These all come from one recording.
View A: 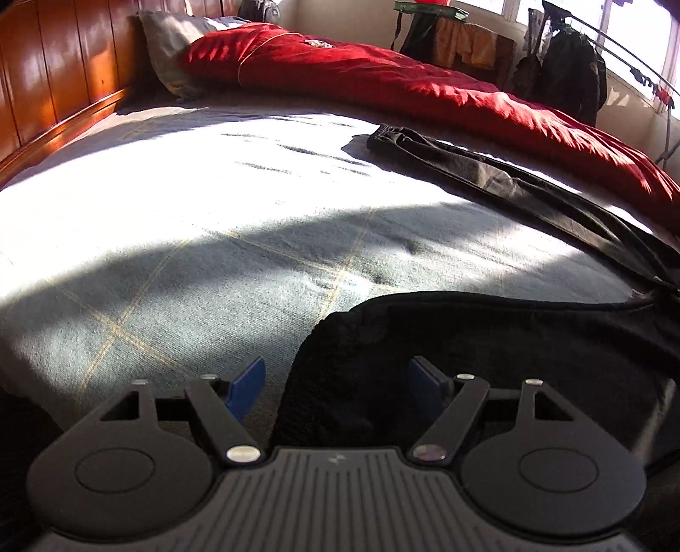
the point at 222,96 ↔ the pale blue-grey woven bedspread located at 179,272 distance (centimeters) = 72.1
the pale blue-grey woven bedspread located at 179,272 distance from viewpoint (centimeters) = 26.3
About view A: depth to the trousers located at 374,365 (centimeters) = 21.0
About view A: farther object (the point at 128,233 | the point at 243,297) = point at 128,233
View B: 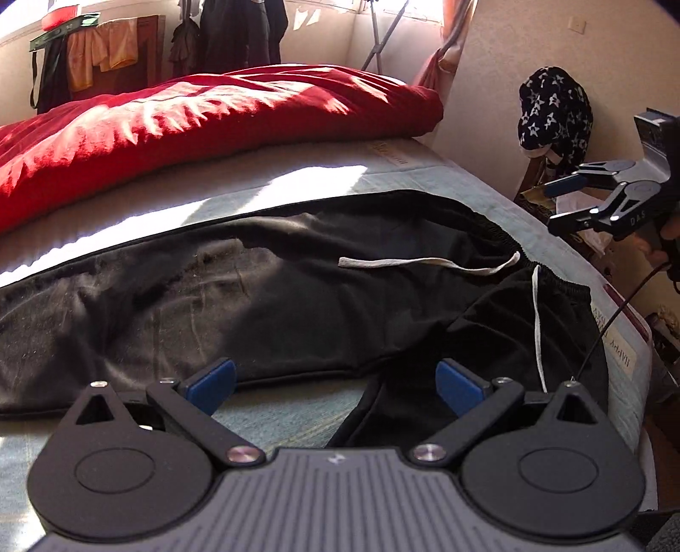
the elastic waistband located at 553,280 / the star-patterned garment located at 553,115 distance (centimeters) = 83.8
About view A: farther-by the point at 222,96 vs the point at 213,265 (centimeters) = 45.5
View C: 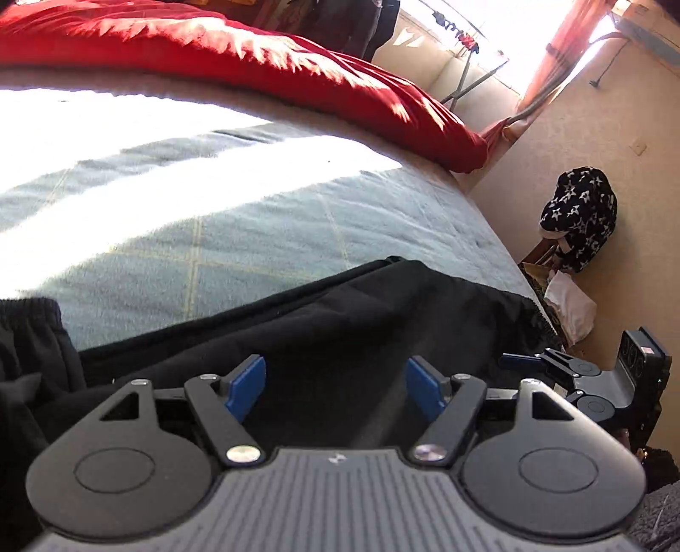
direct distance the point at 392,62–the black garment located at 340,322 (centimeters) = 262.9
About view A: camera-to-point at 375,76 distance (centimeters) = 64.3
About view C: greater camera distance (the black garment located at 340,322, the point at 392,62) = point at 392,62
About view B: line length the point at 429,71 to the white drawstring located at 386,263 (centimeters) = 183.8
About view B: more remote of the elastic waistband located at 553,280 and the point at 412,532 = elastic waistband located at 553,280
